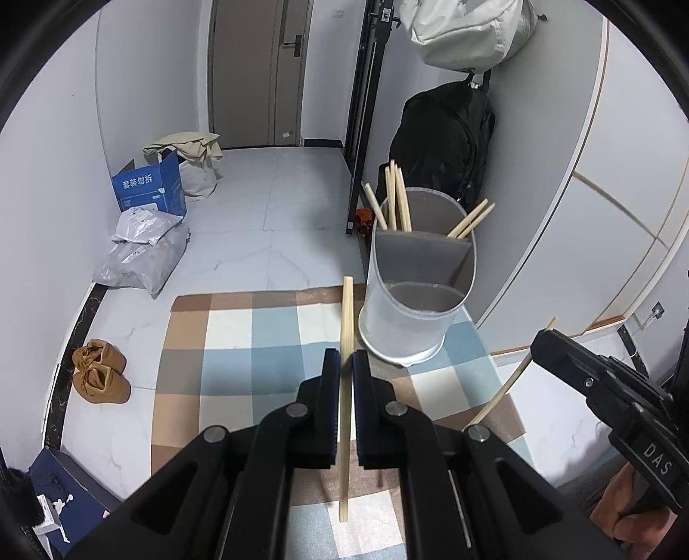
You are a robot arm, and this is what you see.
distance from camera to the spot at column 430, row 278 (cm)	28.3
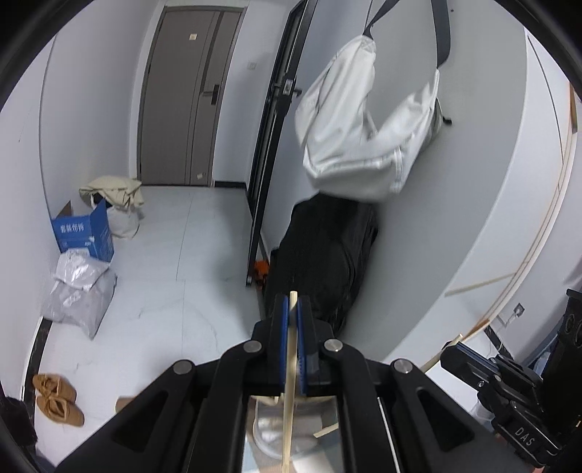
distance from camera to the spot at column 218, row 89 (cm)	168.1
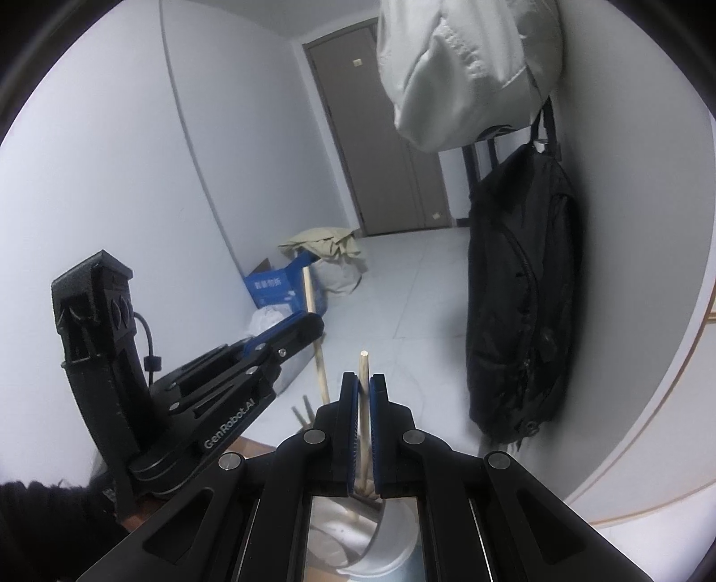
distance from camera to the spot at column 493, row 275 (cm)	27.2
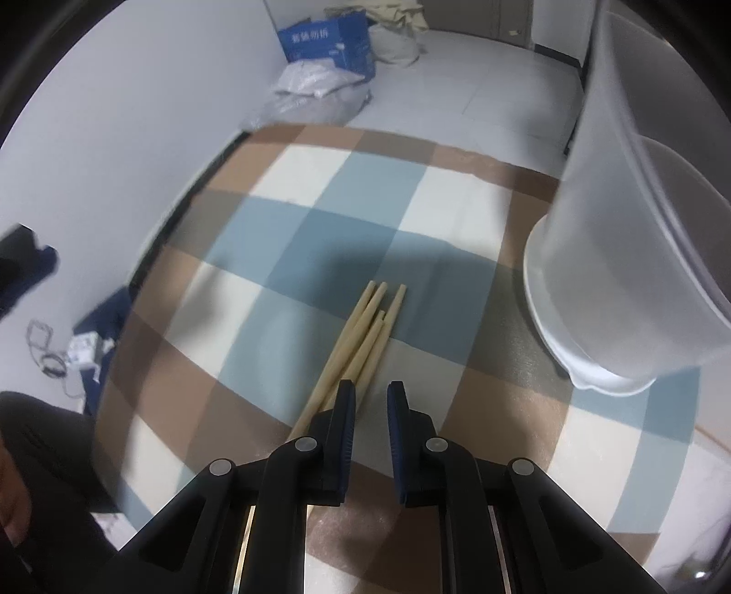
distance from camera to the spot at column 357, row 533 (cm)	10.7
